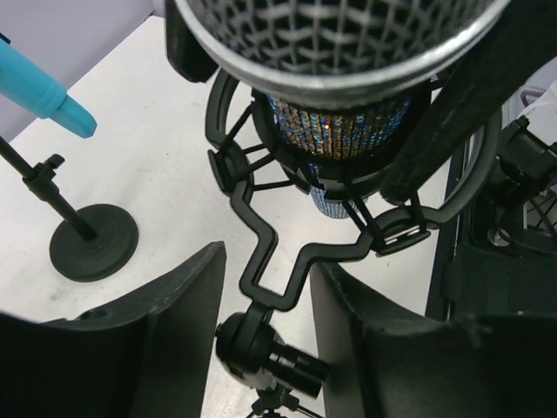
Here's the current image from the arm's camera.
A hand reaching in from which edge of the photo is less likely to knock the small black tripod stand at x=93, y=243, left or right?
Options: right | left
right
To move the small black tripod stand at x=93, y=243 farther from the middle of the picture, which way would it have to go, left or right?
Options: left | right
left
